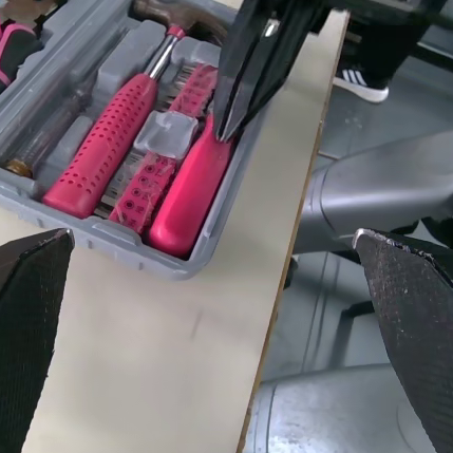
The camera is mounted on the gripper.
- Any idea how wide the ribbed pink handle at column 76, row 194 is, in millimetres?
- 22 mm
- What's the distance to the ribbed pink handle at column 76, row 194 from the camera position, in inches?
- 7.6 in
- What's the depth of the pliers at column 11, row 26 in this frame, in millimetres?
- 242 mm
